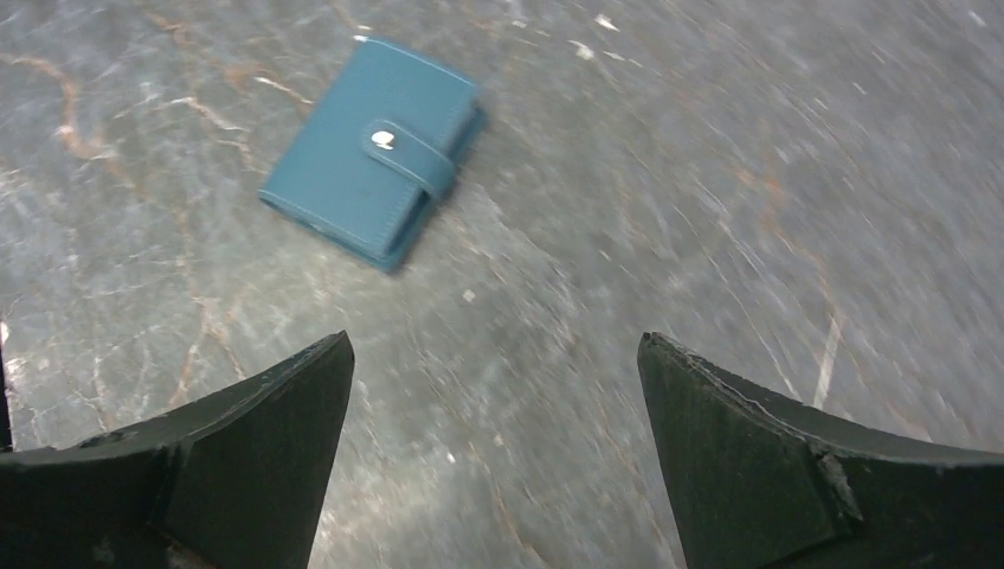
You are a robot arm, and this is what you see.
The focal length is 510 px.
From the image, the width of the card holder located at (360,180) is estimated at 8 cm.
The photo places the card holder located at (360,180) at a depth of 25 cm.
